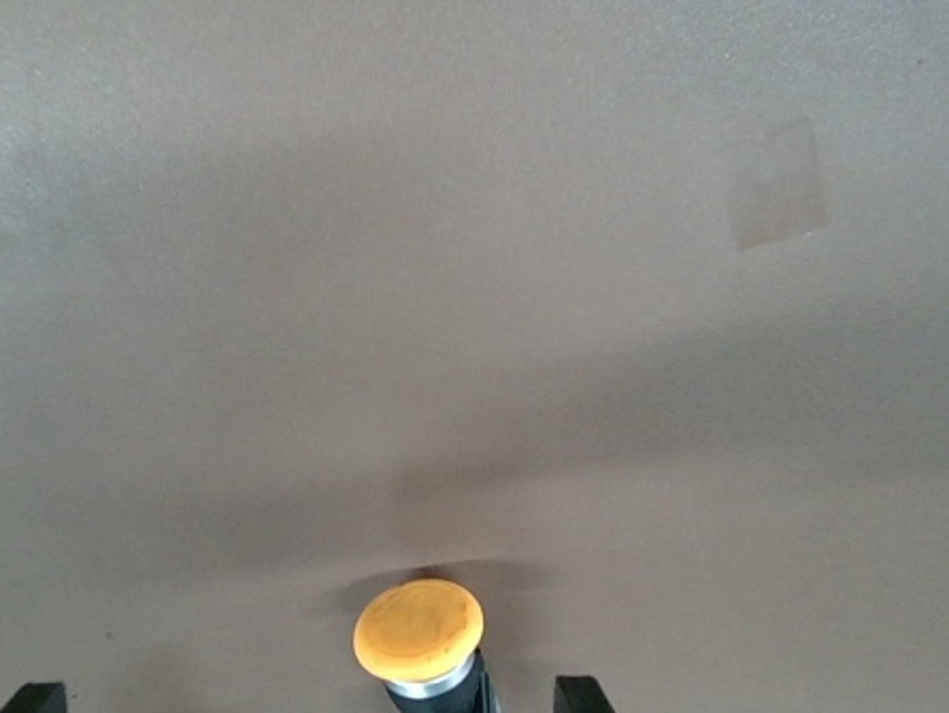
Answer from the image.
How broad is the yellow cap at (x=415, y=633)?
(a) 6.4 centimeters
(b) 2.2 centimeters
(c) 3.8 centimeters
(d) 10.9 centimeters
(c)
